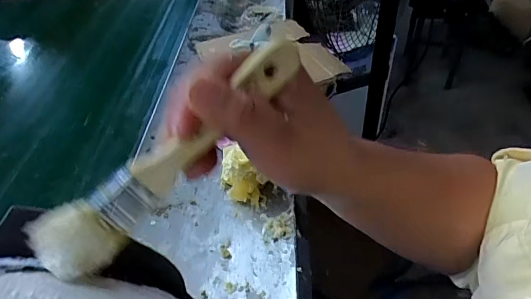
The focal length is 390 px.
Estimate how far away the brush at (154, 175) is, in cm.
19.5
